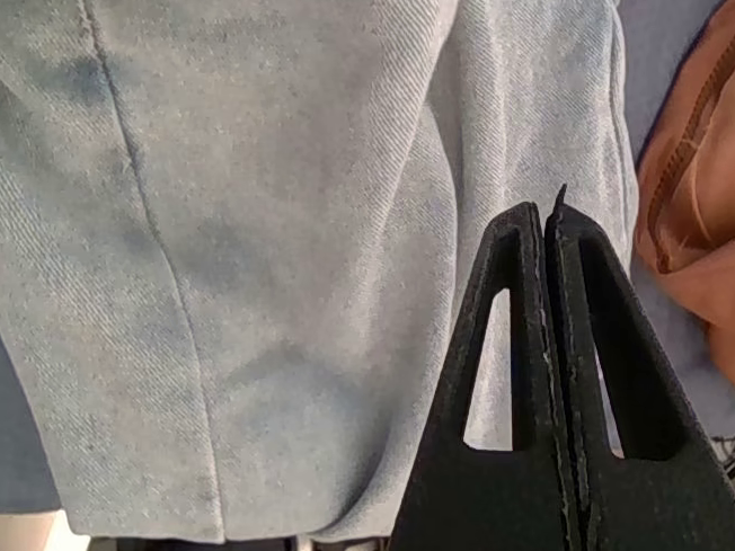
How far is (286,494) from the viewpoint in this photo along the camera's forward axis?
0.281 meters

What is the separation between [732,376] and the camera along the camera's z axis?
0.398 m

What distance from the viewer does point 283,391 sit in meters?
0.267

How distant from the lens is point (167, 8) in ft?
0.715

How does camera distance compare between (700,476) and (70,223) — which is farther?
(70,223)

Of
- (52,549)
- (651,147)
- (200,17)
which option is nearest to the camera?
(200,17)

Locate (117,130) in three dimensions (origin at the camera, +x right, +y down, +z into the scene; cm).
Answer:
(-7.4, -4.4, 23.4)

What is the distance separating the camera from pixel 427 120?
25.9 centimetres

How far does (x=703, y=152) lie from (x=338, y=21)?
0.698 feet

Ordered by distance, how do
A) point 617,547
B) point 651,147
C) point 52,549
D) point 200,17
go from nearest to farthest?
point 617,547, point 200,17, point 651,147, point 52,549

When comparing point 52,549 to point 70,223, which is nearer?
point 70,223

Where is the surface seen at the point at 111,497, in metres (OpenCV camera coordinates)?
(-0.083, 0.073, 0.258)

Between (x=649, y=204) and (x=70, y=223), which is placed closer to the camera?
(x=70, y=223)

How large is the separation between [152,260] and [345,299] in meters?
0.063

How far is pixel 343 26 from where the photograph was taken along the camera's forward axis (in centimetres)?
20.5

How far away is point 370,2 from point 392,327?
11.7 centimetres

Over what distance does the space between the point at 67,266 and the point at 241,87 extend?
77mm

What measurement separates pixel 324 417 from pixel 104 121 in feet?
0.408

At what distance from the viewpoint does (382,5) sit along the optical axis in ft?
0.643

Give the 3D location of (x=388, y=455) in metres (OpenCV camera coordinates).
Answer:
(0.009, 0.069, 0.285)

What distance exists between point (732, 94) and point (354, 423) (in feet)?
0.765

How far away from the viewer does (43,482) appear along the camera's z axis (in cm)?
31.1

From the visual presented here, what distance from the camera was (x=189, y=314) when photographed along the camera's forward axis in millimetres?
252
